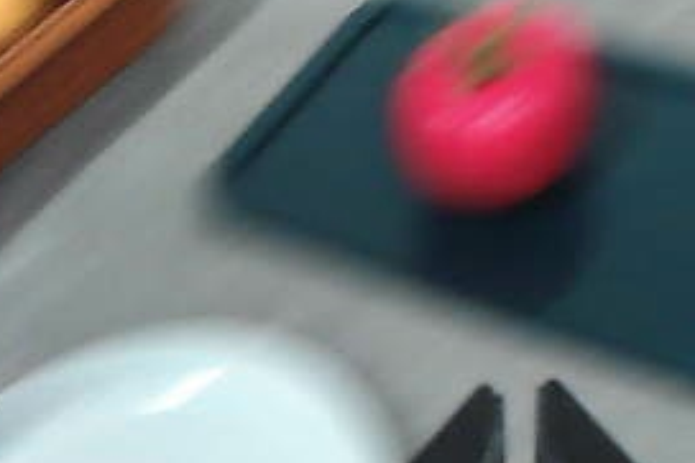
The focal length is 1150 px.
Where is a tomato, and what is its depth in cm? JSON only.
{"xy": [496, 98], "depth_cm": 44.7}
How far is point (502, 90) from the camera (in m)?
0.448
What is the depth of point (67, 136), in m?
0.549
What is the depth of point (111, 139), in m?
0.545
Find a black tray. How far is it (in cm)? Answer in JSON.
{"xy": [683, 249], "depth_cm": 46.3}
